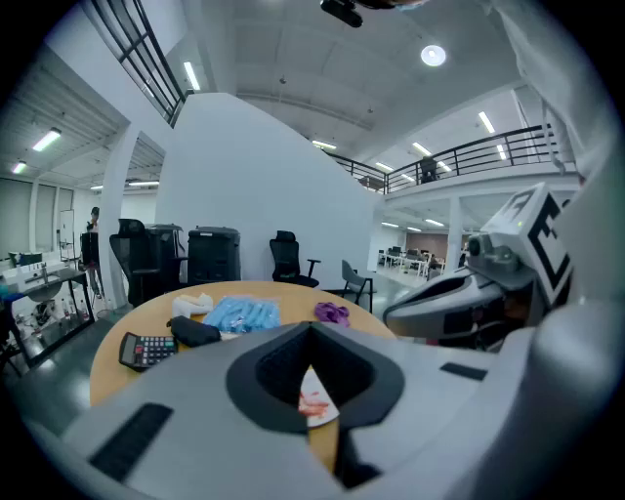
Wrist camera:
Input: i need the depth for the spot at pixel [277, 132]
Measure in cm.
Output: Roughly 207.9 cm.
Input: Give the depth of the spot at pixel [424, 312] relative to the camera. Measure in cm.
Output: Roughly 9.5 cm.
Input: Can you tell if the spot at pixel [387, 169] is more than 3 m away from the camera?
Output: Yes.
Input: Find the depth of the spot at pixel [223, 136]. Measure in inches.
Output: Roughly 70.3 in.
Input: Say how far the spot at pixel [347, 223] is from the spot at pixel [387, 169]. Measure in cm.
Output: Roughly 338.9 cm.
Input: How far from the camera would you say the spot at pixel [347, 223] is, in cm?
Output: Roughly 274.8 cm.
